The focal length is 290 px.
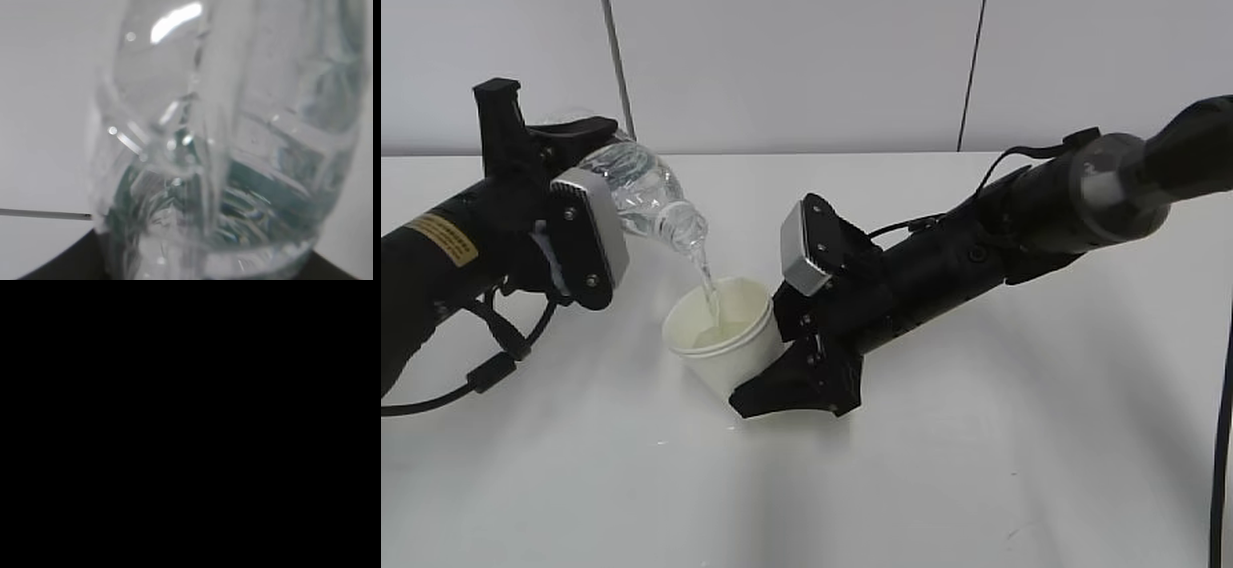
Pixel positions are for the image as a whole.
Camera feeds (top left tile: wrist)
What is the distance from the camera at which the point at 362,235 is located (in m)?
0.264

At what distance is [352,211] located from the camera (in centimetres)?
27.7

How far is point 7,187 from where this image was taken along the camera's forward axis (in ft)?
1.038

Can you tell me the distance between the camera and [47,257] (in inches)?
13.48

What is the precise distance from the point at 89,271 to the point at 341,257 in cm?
30.1

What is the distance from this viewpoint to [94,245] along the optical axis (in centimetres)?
7.9

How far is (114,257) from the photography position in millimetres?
80

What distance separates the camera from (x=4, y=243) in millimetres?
339

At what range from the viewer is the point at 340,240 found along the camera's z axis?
0.293 m

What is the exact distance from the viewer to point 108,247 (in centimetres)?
7.8

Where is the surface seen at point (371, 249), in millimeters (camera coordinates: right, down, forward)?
(161, 104, 252)

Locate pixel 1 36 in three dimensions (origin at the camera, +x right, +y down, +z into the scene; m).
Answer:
(-0.176, -0.089, 0.274)

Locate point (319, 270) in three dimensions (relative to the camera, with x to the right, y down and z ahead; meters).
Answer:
(0.032, 0.034, 0.070)

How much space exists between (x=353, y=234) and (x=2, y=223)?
14.80 inches
